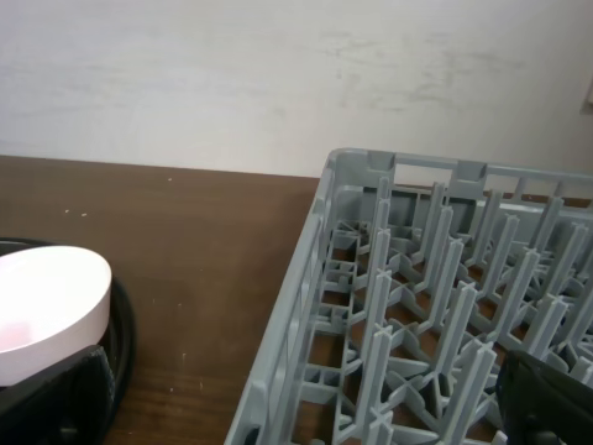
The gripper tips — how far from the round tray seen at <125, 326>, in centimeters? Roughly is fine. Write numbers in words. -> twenty-five centimetres
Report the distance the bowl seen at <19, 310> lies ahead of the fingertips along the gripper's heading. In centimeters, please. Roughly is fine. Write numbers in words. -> twenty centimetres
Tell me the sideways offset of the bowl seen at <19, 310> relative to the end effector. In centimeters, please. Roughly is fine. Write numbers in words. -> left: twenty-four centimetres
